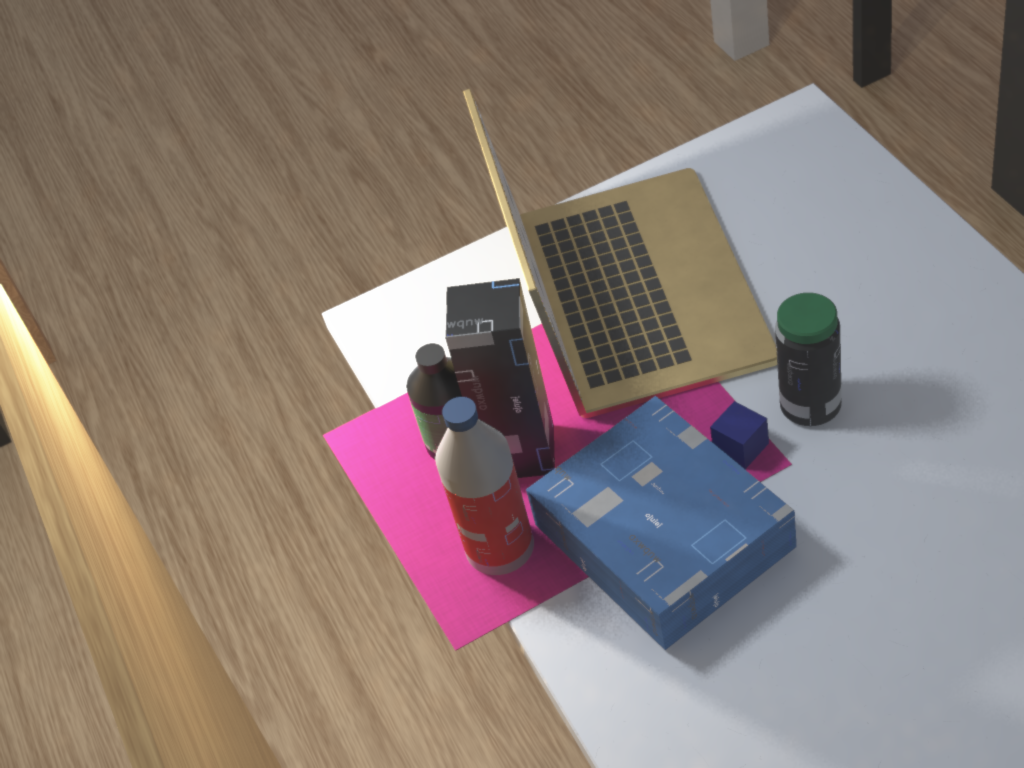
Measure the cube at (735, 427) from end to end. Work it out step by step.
True span: about 5.4 cm
Edges: (721, 415), (762, 449)
Apparent span = sqrt((762 - 721)^2 + (449 - 415)^2) = 53 px
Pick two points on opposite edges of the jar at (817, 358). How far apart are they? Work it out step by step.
True span: about 6.0 cm
Edges: (777, 359), (840, 358)
Apparent span = sqrt((840 - 777)^2 + (359 - 358)^2) = 63 px
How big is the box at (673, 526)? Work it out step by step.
True span: about 20.6 cm
Edges: (588, 444), (740, 590)
Apparent span = sqrt((740 - 588)^2 + (590 - 444)^2) = 211 px
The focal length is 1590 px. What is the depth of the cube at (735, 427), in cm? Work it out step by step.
Distance = focal length * true span / apparent span = 1590 * 5.4 / 53 = 162.0 cm
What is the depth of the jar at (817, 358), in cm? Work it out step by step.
Distance = focal length * true span / apparent span = 1590 * 6.0 / 63 = 151.4 cm
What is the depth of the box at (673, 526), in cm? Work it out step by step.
Distance = focal length * true span / apparent span = 1590 * 20.6 / 211 = 155.2 cm
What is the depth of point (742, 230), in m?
1.80
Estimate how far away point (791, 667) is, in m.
1.43
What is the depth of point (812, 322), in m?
1.51
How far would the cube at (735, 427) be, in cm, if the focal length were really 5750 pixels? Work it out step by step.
Distance = focal length * true span / apparent span = 5750 * 5.4 / 53 = 585.8 cm
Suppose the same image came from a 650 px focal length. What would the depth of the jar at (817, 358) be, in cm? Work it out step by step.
Distance = focal length * true span / apparent span = 650 * 6.0 / 63 = 61.9 cm
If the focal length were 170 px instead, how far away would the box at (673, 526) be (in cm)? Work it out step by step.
Distance = focal length * true span / apparent span = 170 * 20.6 / 211 = 16.6 cm
